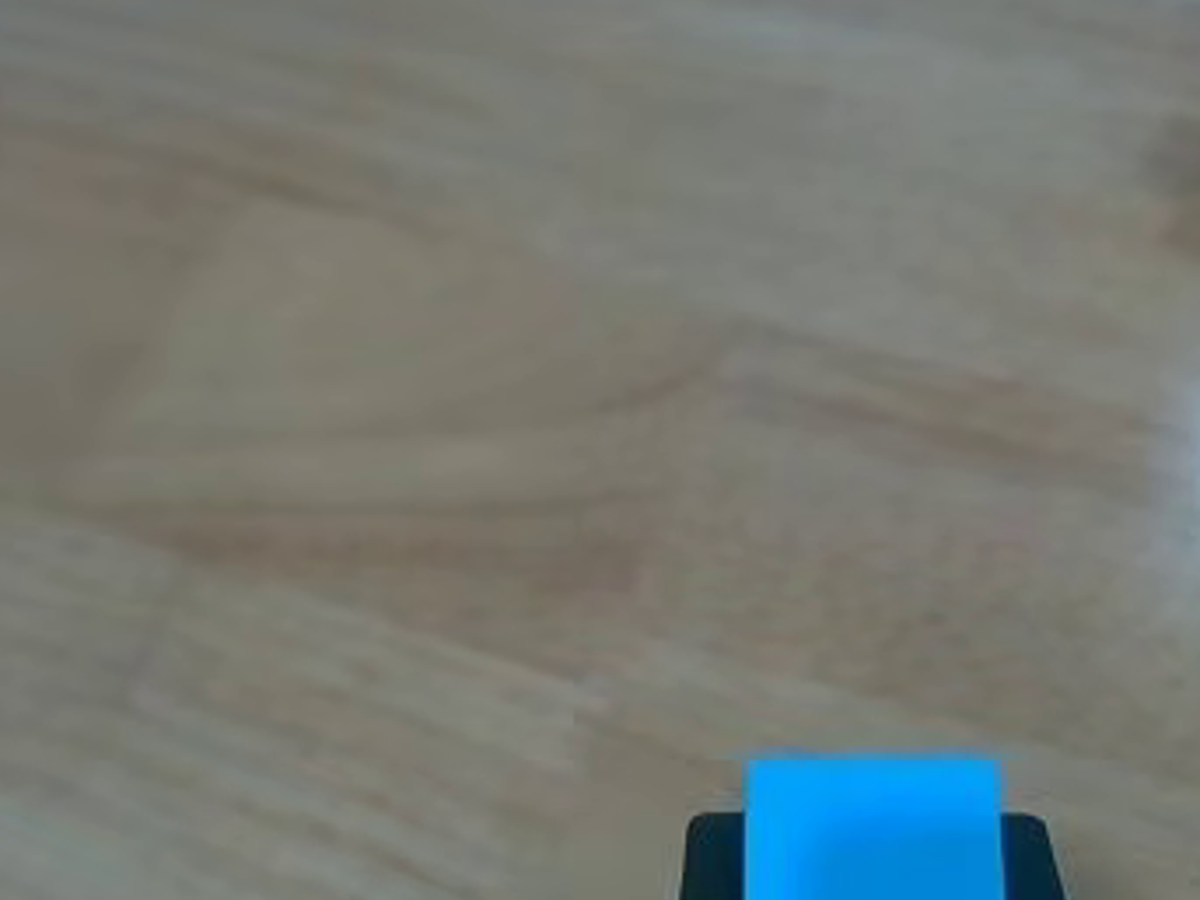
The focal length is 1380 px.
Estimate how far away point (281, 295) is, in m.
0.263
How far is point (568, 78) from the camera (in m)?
0.286
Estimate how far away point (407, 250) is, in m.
0.267
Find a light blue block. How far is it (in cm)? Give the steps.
Position in the image: (872, 856)
Opposite edges: (746, 891), (1002, 891)
Span in the image = 1002 - 746 = 256 px
Actual span ~ 2.7 cm
Distance = focal length * actual span / span in the image = 1380 * 2.7 / 256 = 14.6 cm
